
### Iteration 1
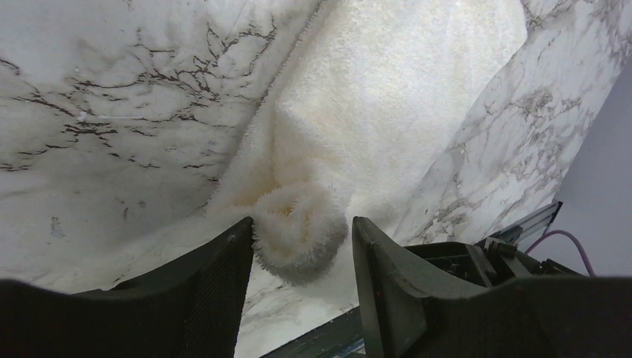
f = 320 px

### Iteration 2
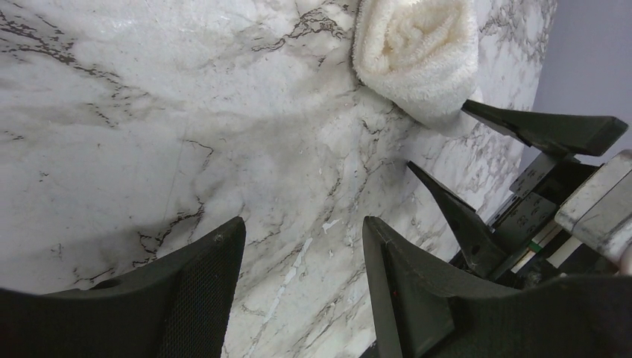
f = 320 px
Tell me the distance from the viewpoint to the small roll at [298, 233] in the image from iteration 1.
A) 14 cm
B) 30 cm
A) 14 cm

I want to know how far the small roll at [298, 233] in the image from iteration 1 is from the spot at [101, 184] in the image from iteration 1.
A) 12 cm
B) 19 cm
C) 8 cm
C) 8 cm

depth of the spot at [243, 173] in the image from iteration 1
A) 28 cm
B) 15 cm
B) 15 cm

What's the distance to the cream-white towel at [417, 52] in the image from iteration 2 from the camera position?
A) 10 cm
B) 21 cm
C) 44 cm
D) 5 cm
B) 21 cm

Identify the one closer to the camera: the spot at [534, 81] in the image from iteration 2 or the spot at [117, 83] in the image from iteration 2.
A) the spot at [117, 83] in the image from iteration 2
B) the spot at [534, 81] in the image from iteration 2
A) the spot at [117, 83] in the image from iteration 2

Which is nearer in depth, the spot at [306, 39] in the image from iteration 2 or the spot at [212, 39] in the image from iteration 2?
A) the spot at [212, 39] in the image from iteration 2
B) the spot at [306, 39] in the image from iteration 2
A) the spot at [212, 39] in the image from iteration 2

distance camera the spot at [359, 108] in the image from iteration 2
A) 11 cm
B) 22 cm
B) 22 cm

